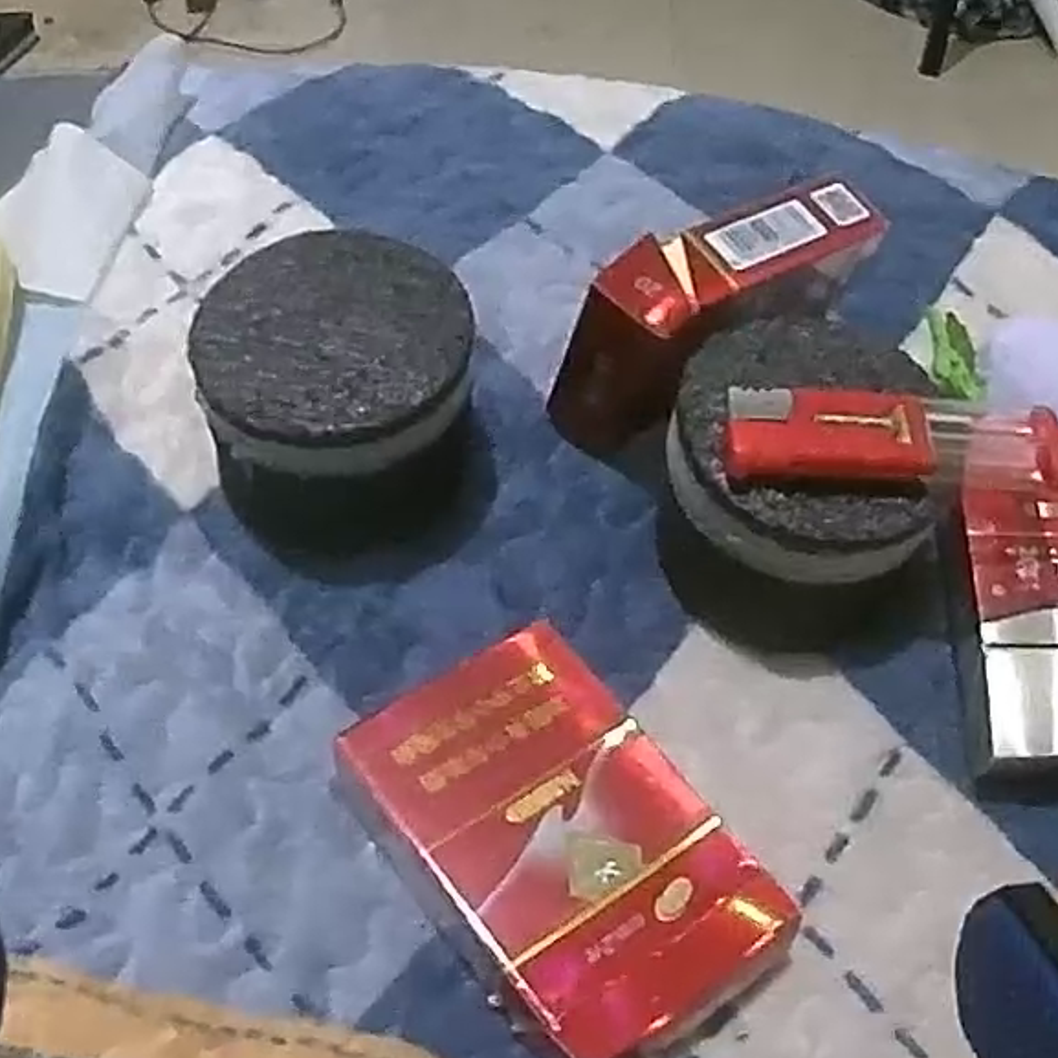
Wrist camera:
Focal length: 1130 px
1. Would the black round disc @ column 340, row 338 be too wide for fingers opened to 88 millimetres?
no
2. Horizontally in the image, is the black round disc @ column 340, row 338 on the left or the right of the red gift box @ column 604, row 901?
left
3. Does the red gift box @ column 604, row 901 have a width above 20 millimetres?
yes
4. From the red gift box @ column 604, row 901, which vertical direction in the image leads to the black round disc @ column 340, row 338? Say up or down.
up
